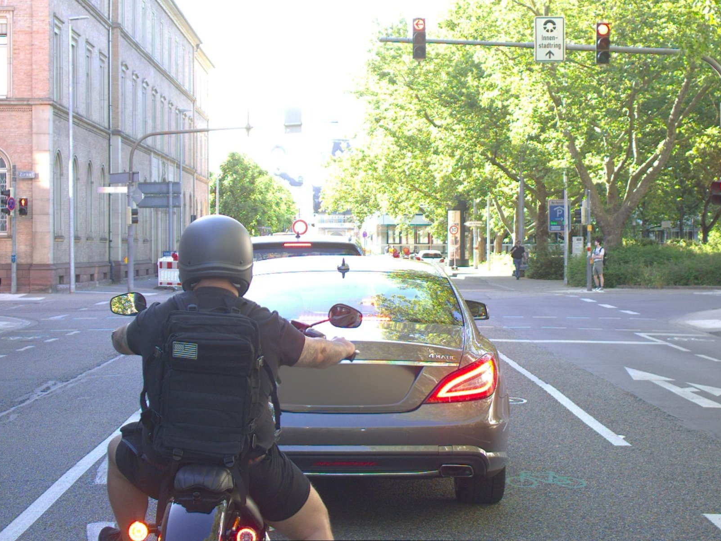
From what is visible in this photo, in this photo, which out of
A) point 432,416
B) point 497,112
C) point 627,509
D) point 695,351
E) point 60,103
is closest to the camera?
point 432,416

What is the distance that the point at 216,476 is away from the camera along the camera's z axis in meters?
4.90

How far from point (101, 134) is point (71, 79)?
474cm

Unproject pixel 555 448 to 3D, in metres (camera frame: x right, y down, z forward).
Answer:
(1.47, 1.33, 11.67)

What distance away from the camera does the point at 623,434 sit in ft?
41.1

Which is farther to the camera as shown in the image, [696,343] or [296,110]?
[296,110]

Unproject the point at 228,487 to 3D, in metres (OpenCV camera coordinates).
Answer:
(-0.41, 0.68, 4.85)

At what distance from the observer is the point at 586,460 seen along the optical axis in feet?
36.1

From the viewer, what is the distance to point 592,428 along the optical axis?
12968 millimetres

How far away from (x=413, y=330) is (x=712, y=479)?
10.0 feet

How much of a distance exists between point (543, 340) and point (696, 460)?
550 inches

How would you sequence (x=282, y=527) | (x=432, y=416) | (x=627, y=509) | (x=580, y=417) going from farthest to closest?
(x=580, y=417)
(x=627, y=509)
(x=432, y=416)
(x=282, y=527)

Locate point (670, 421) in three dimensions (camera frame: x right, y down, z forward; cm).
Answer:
(273, 132, 1364)

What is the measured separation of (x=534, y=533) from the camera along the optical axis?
826cm

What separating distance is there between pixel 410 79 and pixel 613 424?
2424 inches

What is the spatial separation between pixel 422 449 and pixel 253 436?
303 centimetres

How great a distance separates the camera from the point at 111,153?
57484 mm

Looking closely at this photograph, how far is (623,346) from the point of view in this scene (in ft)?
78.4

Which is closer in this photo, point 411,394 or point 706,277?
point 411,394

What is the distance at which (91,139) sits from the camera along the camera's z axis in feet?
175

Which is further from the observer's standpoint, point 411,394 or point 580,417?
point 580,417

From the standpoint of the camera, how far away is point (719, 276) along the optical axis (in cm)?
5229

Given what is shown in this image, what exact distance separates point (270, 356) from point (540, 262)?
227 feet
